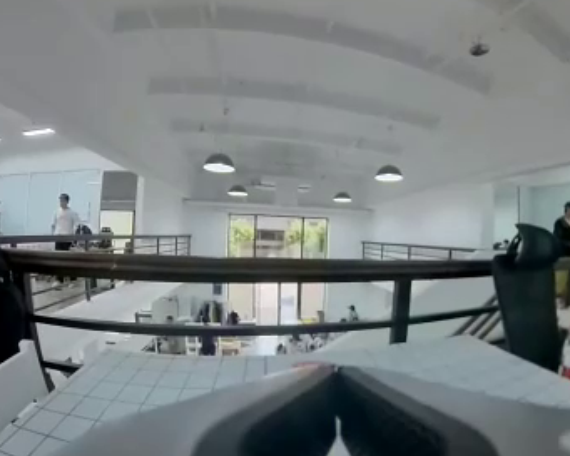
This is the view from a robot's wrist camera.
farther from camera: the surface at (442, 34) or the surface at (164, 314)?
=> surface at (164, 314)
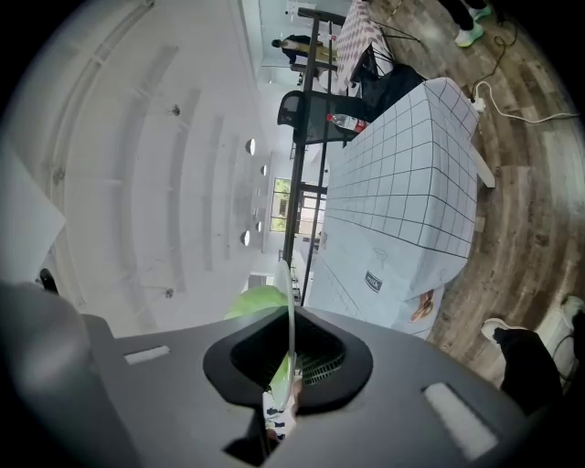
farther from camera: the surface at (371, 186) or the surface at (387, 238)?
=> surface at (371, 186)
